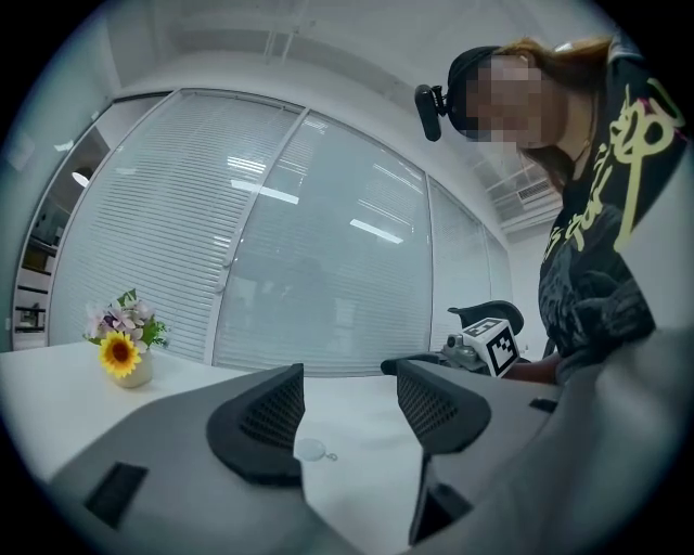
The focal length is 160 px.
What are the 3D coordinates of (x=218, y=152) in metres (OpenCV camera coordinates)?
(-0.650, -0.635, 0.563)

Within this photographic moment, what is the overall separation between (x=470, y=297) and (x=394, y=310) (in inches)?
34.95

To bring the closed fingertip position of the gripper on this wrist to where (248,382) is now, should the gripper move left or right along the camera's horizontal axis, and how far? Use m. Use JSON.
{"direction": "left", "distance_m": 0.063}

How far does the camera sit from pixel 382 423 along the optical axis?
1.055 feet

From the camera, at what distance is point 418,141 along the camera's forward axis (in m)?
1.33

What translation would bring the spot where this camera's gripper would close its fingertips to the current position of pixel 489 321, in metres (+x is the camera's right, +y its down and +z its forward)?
(0.223, 0.016, 0.106)

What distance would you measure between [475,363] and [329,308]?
571mm

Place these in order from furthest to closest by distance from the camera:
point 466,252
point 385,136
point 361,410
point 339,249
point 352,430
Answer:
point 466,252
point 385,136
point 339,249
point 361,410
point 352,430

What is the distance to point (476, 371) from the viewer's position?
0.528 ft

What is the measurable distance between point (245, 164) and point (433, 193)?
137.2 cm

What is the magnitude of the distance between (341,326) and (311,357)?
176 mm

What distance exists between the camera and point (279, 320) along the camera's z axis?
1.936 feet

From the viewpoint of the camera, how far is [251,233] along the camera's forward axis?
23.33 inches

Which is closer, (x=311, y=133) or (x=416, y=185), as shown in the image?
(x=311, y=133)

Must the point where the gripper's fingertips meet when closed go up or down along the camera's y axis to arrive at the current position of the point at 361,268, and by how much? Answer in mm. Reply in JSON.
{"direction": "up", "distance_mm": 106}

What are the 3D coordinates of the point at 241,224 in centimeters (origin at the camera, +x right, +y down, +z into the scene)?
(-43.3, -21.9, 57.4)

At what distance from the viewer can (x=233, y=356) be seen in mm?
492

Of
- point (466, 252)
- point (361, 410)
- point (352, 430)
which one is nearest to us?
point (352, 430)

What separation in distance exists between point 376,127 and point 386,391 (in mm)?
1784

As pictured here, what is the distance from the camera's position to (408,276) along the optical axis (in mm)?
910

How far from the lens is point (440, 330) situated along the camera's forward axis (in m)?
0.96

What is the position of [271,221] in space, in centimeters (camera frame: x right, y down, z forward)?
(-32.7, -24.5, 63.7)

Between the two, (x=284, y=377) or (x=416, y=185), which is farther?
(x=416, y=185)

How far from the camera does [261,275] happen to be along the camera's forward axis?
0.59 meters

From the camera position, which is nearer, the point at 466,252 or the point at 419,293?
the point at 419,293

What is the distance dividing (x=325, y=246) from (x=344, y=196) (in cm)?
31.6

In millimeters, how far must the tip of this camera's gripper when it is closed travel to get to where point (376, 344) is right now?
702
